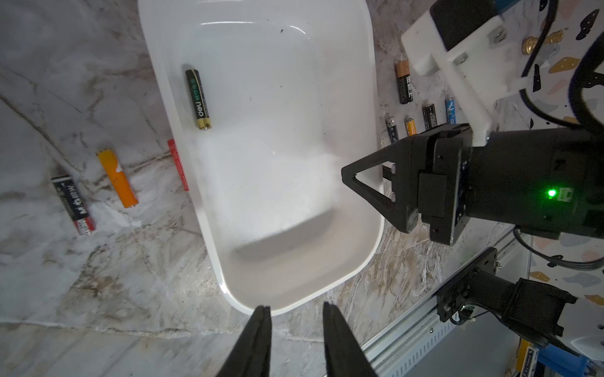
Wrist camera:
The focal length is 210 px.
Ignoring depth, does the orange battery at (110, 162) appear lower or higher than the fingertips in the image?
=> higher
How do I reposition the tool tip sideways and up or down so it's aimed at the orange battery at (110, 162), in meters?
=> left: 0.143; up: 0.037
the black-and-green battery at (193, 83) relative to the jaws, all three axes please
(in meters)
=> left: 0.087; up: 0.087; forward: 0.135
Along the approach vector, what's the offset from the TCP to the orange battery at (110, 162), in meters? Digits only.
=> 0.092
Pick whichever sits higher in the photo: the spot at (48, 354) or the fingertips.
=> the fingertips
